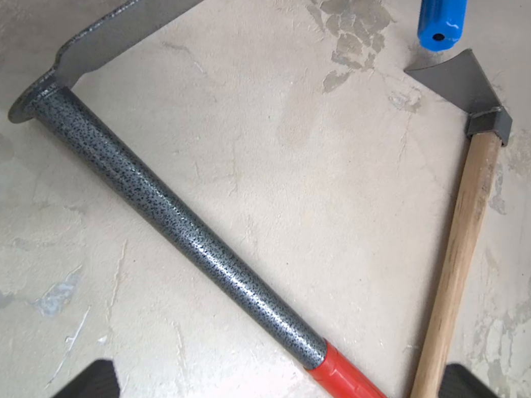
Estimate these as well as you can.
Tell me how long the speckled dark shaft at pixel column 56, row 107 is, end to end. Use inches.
It measures roughly 9 in.

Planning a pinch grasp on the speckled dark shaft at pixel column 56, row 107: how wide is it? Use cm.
I'd estimate 2 cm.

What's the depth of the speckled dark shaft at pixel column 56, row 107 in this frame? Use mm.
The camera is 170 mm from the speckled dark shaft at pixel column 56, row 107.

